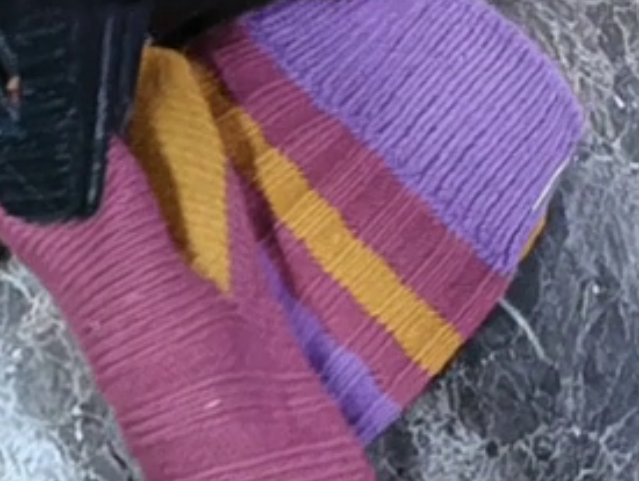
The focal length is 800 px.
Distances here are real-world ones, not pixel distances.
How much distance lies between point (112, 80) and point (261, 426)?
5.2 centimetres

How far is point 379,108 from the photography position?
6.28 inches

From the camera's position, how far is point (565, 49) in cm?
19.6

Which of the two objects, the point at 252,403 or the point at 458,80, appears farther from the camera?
the point at 458,80

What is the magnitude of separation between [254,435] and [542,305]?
0.094 m

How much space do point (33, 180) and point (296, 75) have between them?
0.224 feet

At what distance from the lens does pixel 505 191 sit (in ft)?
0.511

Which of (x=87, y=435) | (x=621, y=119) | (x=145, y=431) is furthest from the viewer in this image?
(x=621, y=119)

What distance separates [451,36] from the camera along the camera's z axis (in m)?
0.161

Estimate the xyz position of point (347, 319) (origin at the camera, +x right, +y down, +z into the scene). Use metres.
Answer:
(0.005, 0.015, 0.153)

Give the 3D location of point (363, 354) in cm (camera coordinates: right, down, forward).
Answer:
(0.9, 2.2, 15.2)

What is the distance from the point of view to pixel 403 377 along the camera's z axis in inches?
6.00

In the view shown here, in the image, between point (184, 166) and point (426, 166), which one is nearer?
point (184, 166)

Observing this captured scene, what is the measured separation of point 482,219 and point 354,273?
27 millimetres

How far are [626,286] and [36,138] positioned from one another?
0.138 metres

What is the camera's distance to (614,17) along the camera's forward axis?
20.4 cm

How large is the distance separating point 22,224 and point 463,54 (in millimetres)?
94

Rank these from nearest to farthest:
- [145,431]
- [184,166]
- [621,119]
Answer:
[145,431] < [184,166] < [621,119]

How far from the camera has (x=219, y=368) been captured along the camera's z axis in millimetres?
107

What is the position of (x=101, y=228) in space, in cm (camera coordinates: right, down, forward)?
(-3.2, -0.2, 11.4)

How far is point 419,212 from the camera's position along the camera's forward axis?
155 millimetres

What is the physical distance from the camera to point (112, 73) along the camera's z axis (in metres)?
0.108

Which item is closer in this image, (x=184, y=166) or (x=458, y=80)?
(x=184, y=166)
